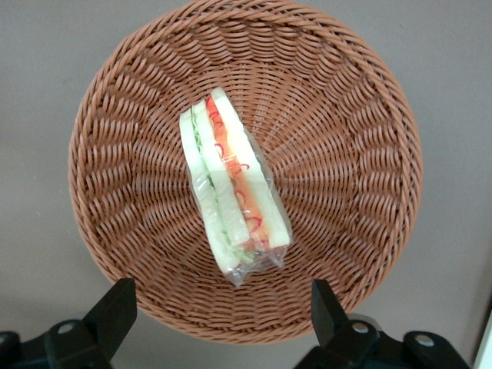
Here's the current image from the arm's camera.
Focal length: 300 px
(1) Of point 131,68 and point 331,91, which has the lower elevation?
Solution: point 331,91
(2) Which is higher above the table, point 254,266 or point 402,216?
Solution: point 254,266
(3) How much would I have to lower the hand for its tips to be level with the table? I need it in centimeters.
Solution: 14.7 centimeters
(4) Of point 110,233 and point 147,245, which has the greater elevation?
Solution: point 110,233
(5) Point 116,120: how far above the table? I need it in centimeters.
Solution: 3.5 centimeters
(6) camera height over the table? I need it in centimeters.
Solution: 29.7 centimeters
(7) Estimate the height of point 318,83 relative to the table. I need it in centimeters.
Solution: 1.6 centimeters
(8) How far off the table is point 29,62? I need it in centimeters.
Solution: 0.0 centimeters
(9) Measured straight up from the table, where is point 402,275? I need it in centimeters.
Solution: 0.0 centimeters
